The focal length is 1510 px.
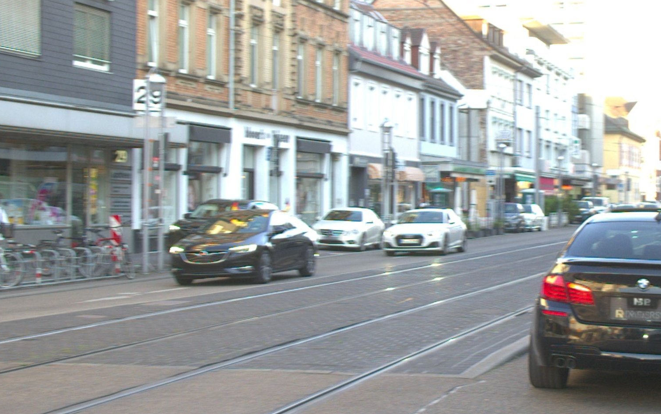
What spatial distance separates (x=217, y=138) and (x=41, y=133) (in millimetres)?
13176

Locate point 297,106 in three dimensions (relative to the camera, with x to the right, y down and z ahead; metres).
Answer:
(-1.18, -3.54, 53.53)

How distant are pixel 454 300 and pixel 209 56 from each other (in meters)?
24.9

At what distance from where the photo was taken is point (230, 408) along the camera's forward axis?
11001mm

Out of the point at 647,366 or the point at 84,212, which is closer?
the point at 647,366

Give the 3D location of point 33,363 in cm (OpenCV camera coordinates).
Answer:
(-275, 144, 1402)

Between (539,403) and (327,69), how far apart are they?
4661cm

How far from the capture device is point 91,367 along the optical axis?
13588 mm

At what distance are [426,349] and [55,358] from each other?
3743 mm

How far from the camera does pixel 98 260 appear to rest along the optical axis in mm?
31462

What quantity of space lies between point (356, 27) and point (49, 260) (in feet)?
104

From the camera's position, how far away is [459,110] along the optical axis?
262ft

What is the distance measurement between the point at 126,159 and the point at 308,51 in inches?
615

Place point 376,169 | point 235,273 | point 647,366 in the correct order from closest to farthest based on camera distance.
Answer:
point 647,366 → point 235,273 → point 376,169

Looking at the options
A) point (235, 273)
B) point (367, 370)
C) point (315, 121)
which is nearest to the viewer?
point (367, 370)

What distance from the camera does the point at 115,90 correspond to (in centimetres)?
3965

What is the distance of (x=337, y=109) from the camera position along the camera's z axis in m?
58.7

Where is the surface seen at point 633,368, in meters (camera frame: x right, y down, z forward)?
(2.15, 1.14, 10.65)

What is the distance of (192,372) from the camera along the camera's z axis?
13.2 m

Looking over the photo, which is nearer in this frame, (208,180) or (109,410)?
(109,410)

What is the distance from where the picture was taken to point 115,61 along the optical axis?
132 ft

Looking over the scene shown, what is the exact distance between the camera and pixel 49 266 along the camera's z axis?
104 ft

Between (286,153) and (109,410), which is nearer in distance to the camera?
(109,410)
